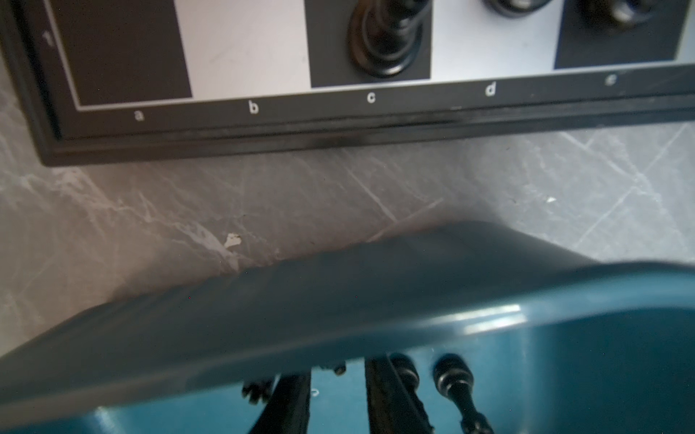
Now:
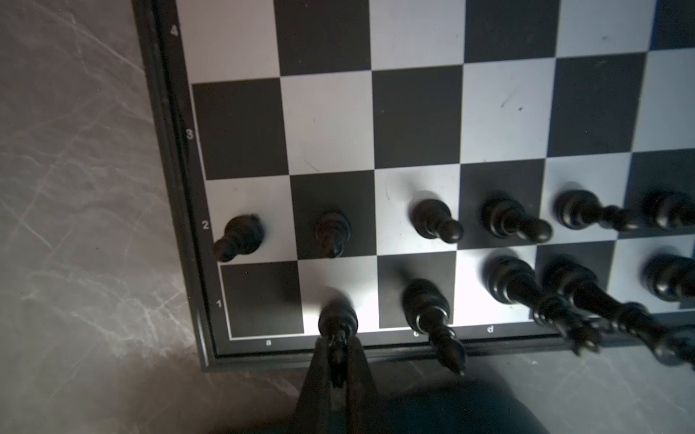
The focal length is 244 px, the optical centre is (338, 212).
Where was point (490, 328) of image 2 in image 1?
[490, 87]
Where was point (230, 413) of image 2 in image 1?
[133, 276]
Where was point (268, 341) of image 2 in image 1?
[138, 112]
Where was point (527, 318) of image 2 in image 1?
[553, 66]
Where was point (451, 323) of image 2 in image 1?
[425, 77]
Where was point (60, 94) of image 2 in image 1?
out of view
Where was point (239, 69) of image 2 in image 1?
out of view
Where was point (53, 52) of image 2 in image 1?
out of view
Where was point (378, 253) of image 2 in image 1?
out of view
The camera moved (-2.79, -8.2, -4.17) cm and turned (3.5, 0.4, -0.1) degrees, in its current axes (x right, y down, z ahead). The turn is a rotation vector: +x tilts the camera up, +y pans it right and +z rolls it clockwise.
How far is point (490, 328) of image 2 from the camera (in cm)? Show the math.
In image 1: (490, 87)
Lens distortion: small, but non-square pixels can throw off triangulation
Depth by eye ≈ 11.7 cm
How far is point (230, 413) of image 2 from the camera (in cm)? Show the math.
In image 1: (133, 276)
Lens distortion: small, but non-square pixels can throw off triangulation
Depth by eye ≈ 15.0 cm
